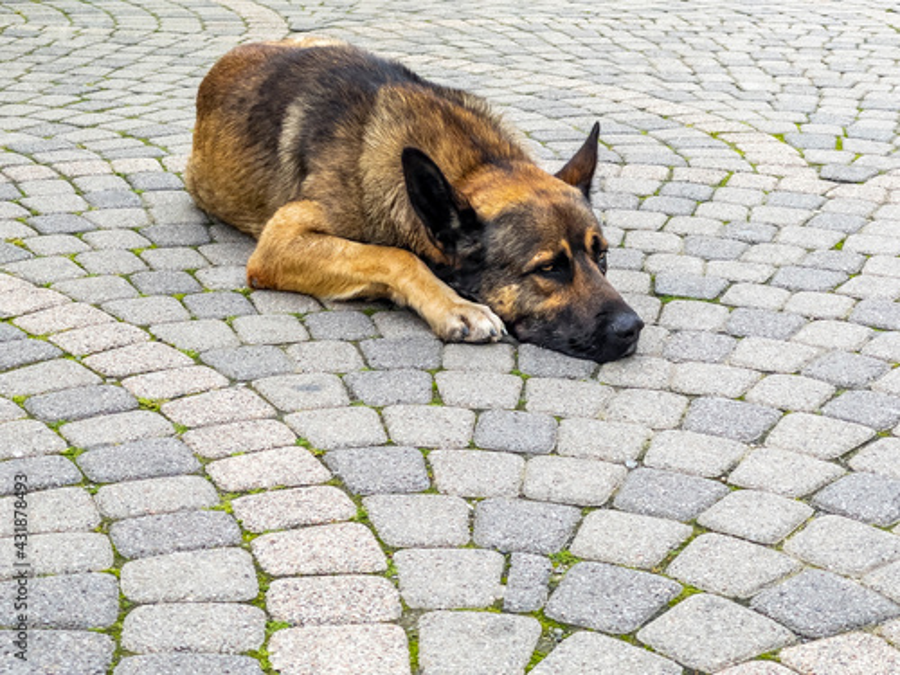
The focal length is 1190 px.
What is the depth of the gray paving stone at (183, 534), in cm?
339.6
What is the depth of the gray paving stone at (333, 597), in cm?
310.5
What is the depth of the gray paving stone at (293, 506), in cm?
353.9
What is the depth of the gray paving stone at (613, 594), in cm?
313.1
